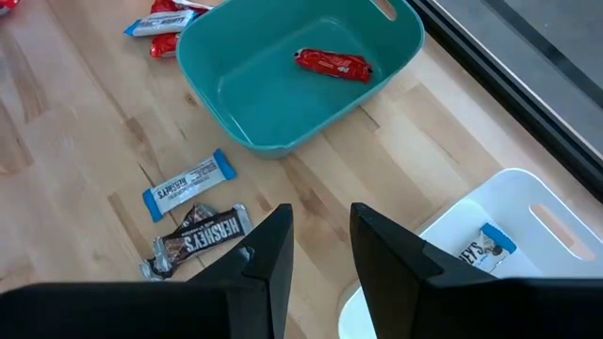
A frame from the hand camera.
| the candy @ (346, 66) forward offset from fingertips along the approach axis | 25 centimetres. |
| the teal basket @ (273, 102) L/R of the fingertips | Left. |
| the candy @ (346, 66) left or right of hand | Right. |
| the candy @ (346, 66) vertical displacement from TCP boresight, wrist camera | 4 centimetres up. |
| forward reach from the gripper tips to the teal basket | 25 centimetres. |
